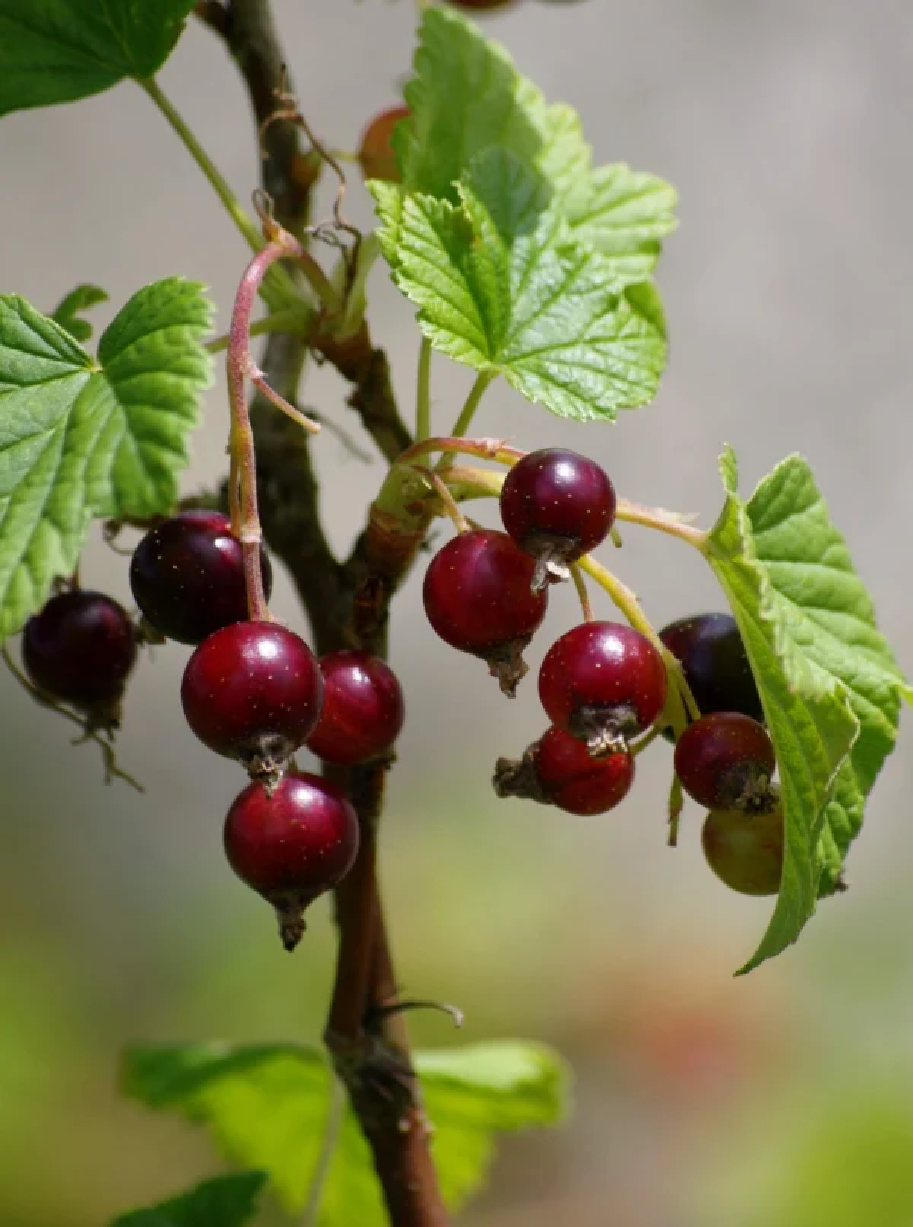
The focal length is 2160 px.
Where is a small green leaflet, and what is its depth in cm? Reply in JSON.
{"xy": [522, 293], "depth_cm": 17.7}
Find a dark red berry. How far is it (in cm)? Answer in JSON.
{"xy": [291, 844], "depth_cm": 15.4}
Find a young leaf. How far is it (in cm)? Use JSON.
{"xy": [808, 675], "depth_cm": 15.3}
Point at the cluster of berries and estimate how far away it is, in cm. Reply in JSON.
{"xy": [606, 670], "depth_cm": 15.6}
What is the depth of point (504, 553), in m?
0.158
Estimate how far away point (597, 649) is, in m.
0.156
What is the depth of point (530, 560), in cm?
15.9
